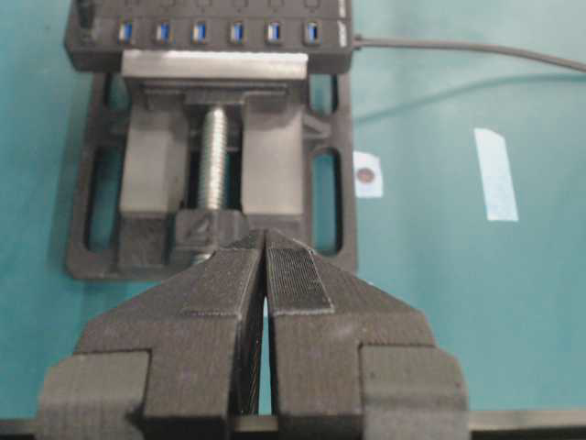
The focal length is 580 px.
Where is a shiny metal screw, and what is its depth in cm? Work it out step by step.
Pixel: (215, 156)
Endpoints: (201, 157), (225, 158)
Span in the image = sqrt((225 - 201)^2 + (158 - 157)^2) = 24 px
Physical span: about 1.3 cm
Distance from the camera = focal length * physical span / span in the image = 580 * 1.3 / 24 = 31.4 cm
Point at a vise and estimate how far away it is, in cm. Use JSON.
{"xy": [146, 183], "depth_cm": 30.5}
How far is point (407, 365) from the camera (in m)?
0.08
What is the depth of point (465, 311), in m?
0.32
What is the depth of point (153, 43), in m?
0.31
